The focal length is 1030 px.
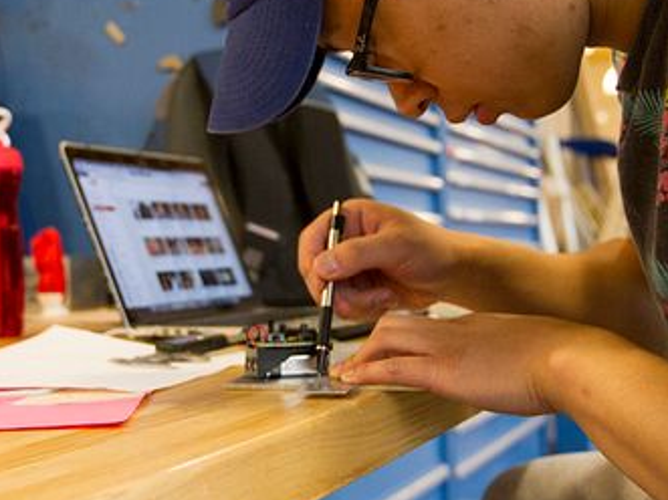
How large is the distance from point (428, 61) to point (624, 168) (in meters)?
0.22

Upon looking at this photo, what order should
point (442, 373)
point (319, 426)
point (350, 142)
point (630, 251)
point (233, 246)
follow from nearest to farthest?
1. point (319, 426)
2. point (442, 373)
3. point (630, 251)
4. point (233, 246)
5. point (350, 142)

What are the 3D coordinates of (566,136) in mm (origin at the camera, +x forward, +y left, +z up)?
(3960, -890, 438)

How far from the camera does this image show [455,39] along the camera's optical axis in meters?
0.71

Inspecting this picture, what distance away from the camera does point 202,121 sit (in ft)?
5.21

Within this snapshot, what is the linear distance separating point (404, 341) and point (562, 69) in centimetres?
23

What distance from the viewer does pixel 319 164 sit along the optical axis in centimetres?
163

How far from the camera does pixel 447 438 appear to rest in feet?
6.20

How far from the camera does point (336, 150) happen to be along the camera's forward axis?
5.43 ft

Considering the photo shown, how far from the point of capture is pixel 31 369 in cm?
80

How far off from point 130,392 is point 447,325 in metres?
0.23

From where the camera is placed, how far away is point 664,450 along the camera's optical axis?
0.57m

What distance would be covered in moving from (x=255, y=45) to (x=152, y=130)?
38.8 inches

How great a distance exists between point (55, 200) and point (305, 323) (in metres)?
0.99

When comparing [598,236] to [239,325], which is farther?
[598,236]

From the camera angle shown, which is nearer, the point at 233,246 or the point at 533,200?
the point at 233,246

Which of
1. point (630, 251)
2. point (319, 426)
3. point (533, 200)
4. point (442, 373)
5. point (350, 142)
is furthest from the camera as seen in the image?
point (533, 200)

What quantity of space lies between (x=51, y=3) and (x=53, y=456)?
1520mm

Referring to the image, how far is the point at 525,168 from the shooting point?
290 cm

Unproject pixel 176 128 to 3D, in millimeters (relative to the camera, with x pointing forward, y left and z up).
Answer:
(1598, 246, 191)

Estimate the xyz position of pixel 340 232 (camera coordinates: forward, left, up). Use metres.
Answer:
(0.93, -0.01, 0.02)

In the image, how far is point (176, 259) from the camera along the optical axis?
3.83 feet

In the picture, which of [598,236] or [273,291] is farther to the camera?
[598,236]
